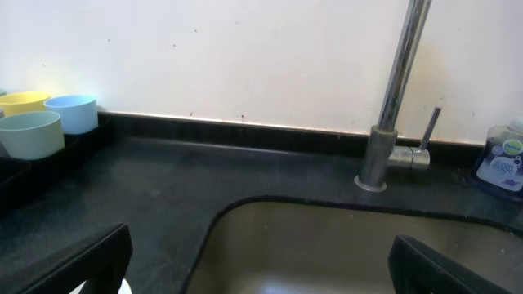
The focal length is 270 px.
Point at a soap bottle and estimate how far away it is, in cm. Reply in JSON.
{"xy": [499, 159], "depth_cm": 39.8}
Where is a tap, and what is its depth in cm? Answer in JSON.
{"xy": [392, 106], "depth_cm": 35.8}
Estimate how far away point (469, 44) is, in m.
0.411
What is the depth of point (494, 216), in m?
0.365
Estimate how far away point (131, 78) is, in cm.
49.0
